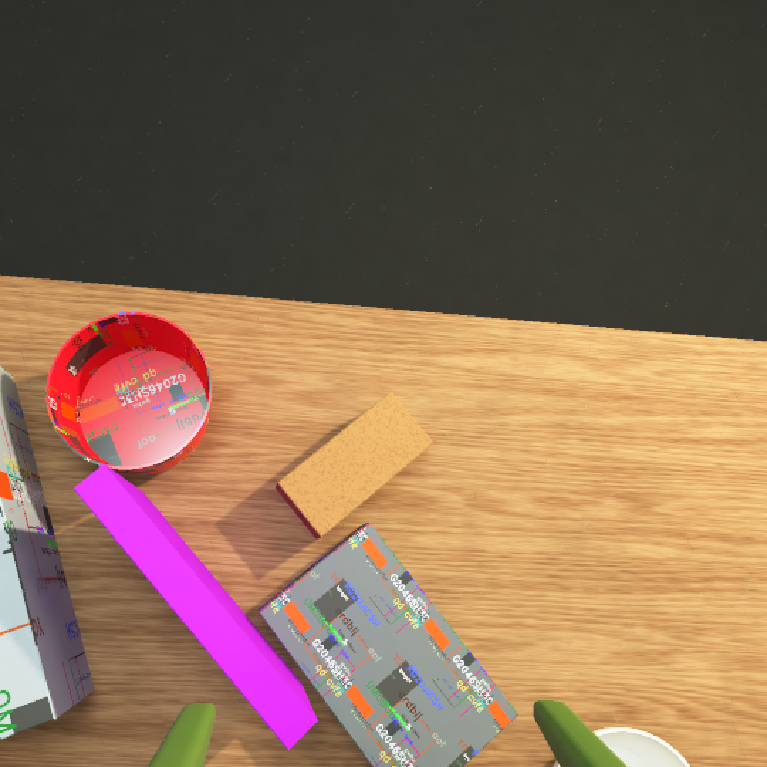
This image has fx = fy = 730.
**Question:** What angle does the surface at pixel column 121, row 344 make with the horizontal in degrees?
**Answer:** 84

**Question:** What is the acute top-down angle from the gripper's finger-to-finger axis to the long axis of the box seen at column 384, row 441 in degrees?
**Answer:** 39

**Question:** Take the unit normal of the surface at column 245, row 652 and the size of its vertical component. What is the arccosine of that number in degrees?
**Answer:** 0

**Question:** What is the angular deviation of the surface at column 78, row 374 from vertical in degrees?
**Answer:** 6

